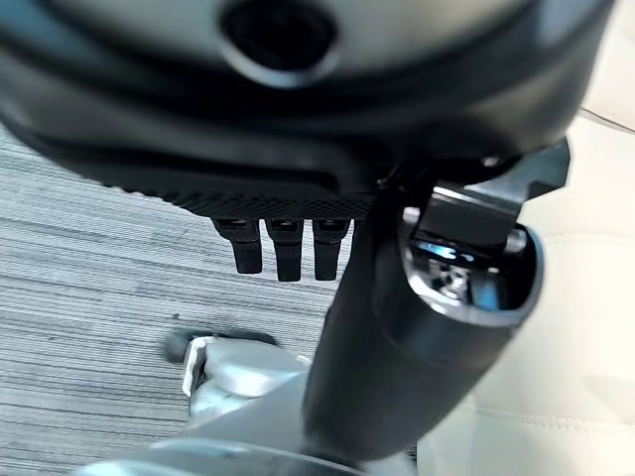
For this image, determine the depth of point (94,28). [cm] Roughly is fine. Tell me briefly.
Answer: 4 centimetres from the camera.
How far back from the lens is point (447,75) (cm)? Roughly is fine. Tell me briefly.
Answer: Its depth is about 5 centimetres.
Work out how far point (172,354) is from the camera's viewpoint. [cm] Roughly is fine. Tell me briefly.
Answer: Maybe 55 centimetres.
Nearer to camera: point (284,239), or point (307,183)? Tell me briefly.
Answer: That's point (307,183).
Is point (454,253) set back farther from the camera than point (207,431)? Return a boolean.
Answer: False
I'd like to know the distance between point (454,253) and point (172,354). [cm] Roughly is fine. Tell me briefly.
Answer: It comes to 62 centimetres.
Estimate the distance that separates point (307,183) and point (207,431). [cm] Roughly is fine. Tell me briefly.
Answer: 13 centimetres
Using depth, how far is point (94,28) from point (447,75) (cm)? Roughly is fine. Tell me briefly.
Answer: Approximately 5 centimetres.
